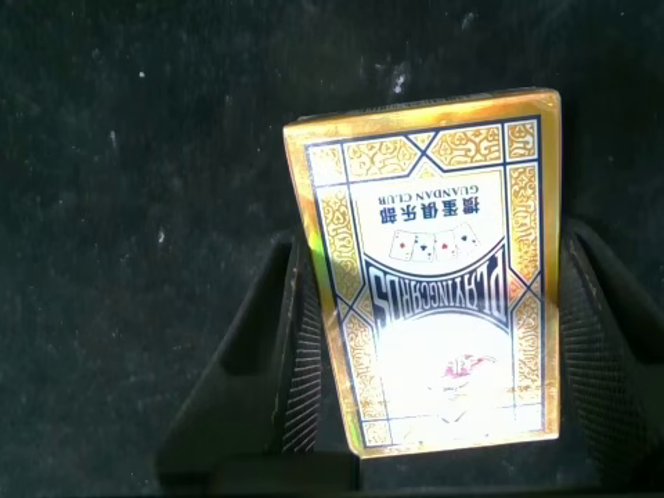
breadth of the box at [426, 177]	6.2 cm.
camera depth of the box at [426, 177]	10.6 cm.
